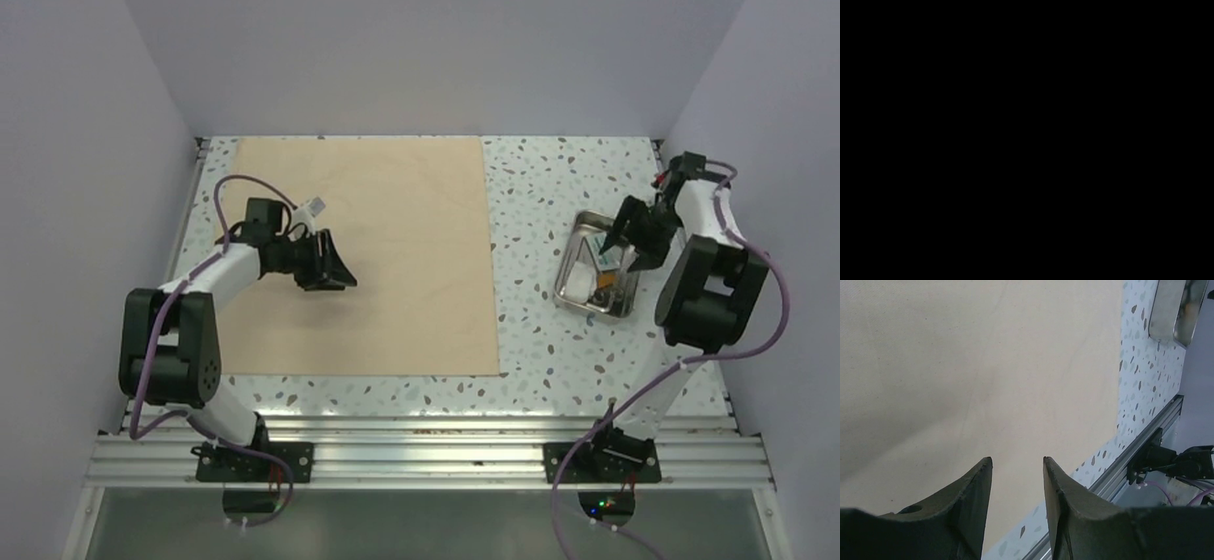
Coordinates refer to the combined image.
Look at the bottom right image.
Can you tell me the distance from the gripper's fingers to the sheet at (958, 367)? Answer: Roughly 8.9 cm
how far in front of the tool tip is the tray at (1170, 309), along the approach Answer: Roughly 32.9 cm
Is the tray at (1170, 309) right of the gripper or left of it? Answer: Right
